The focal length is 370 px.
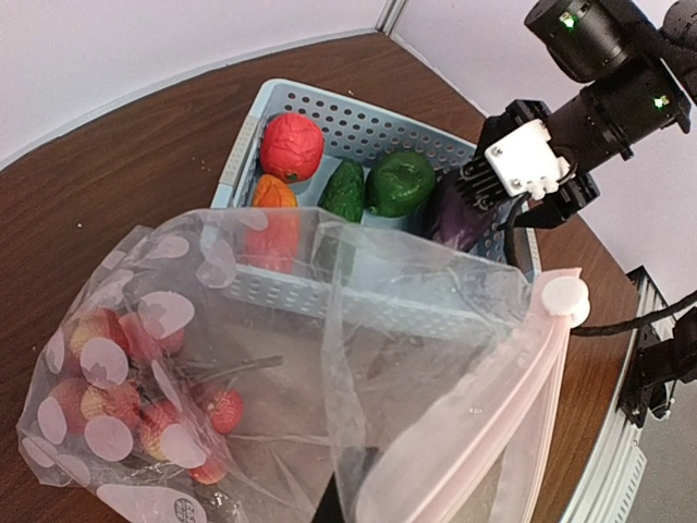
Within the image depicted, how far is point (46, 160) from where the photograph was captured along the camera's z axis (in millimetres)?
286

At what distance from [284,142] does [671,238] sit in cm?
65.1

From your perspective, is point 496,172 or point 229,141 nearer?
point 496,172

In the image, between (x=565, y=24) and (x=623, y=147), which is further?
(x=623, y=147)

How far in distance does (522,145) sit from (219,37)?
431mm

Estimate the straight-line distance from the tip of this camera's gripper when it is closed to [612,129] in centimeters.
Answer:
26.2

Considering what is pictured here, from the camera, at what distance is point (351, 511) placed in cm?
6.2

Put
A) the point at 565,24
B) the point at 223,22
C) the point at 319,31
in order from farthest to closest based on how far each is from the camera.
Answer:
the point at 319,31 → the point at 223,22 → the point at 565,24

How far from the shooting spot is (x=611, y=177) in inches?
20.40

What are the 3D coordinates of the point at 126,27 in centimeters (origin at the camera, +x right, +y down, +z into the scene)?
(-26.4, -27.9, 29.5)

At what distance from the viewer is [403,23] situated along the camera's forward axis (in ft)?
2.026

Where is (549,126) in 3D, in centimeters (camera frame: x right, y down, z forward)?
(14.8, -11.3, 24.4)

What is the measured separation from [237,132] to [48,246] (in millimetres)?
240

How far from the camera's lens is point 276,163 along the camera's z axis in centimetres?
32.7

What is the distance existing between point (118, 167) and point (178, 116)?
0.098 meters

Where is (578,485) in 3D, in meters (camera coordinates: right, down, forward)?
(0.261, 0.252, 0.331)

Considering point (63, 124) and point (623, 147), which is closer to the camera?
point (623, 147)

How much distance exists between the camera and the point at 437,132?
36.3 cm

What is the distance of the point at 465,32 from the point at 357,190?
0.457 m

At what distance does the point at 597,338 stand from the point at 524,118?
14.08 inches

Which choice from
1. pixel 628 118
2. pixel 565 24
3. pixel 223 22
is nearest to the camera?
pixel 565 24

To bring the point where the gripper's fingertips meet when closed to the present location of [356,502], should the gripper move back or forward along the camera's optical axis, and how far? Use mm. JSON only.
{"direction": "back", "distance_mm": 28}

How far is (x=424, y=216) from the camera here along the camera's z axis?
379 mm

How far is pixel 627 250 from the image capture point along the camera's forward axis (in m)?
0.567

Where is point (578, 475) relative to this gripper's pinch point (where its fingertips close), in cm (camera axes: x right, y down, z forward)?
(26.1, 18.8, 24.3)

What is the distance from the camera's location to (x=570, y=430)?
1.180 feet

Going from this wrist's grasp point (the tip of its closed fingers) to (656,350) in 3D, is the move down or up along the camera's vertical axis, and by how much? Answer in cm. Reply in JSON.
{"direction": "down", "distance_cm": 6.3}
